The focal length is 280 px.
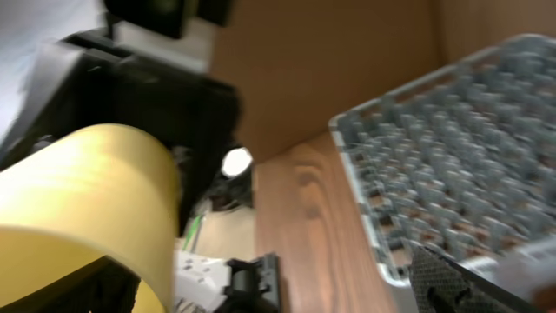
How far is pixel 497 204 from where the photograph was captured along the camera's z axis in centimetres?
47.9

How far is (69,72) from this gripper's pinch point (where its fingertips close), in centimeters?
12.4

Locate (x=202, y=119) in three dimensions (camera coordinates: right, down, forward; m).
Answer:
(-0.038, -0.019, 0.147)

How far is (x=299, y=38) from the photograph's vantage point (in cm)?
78.4

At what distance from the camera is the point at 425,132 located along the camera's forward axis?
65.8 cm

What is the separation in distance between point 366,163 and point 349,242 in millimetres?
208

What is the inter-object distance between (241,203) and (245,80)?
1.50 meters

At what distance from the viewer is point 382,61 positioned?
32.74 inches

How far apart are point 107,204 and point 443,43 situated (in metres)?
0.97

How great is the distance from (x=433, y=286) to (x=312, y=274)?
1.730 ft

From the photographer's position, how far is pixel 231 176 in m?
2.02

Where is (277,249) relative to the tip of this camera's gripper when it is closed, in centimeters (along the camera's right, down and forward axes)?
(0.5, 18.5, 56.3)

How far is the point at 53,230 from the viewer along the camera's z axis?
0.207ft

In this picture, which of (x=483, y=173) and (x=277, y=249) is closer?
(x=483, y=173)

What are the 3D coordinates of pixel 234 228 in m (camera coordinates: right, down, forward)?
(-0.298, 0.536, 2.083)

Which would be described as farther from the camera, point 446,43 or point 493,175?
point 446,43

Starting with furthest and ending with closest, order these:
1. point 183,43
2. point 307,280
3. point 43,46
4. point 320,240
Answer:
point 320,240
point 307,280
point 183,43
point 43,46

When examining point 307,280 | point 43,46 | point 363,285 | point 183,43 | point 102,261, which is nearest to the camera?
point 102,261

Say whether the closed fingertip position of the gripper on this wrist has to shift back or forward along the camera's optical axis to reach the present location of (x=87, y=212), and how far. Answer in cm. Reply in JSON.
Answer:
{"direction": "back", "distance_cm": 2.3}

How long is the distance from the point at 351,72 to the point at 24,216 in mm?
869

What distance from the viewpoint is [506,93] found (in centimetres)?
61.0

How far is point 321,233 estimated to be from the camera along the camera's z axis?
631mm

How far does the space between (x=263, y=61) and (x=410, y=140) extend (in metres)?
0.45

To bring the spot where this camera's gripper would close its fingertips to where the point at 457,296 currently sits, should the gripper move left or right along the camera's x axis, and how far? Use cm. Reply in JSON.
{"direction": "right", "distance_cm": 4.7}

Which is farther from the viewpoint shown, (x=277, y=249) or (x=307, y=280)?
(x=277, y=249)

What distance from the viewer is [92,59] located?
0.495 feet

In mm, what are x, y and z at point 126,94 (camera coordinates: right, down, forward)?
(-84, -34, 158)
